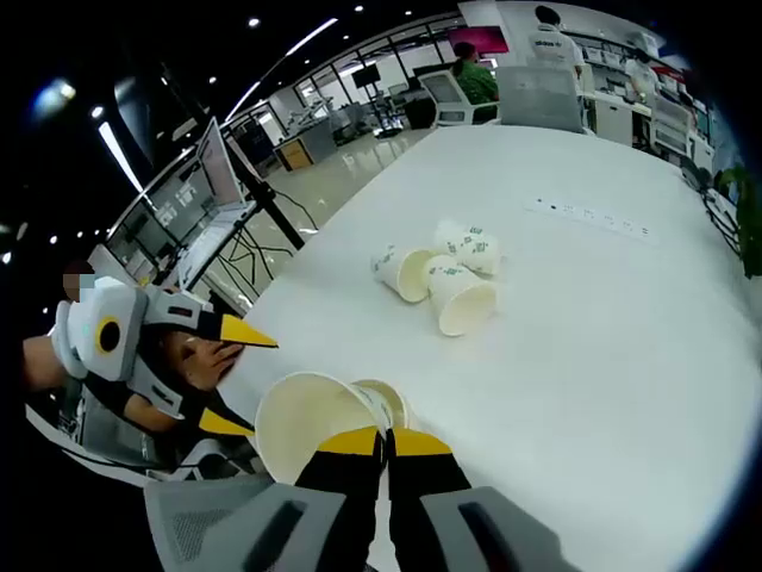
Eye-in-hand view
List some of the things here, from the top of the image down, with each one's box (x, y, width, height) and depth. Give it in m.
1. gray mesh office chair: [388, 83, 20, 31], 3.378 m
2. computer monitor: [196, 118, 48, 88], 0.431 m

